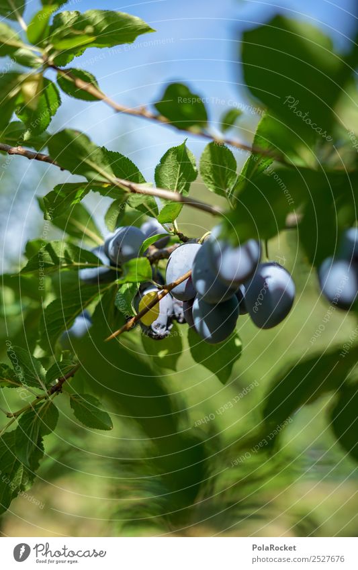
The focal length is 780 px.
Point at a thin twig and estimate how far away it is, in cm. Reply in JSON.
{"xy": [149, 306], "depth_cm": 44.0}
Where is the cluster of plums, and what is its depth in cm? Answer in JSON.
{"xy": [205, 286], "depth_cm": 39.3}
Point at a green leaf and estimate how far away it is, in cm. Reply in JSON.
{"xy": [295, 74], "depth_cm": 31.6}
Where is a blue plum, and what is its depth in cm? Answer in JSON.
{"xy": [209, 277], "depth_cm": 38.9}
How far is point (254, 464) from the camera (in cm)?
63.0
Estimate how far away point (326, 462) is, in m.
0.613
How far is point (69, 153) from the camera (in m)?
0.465
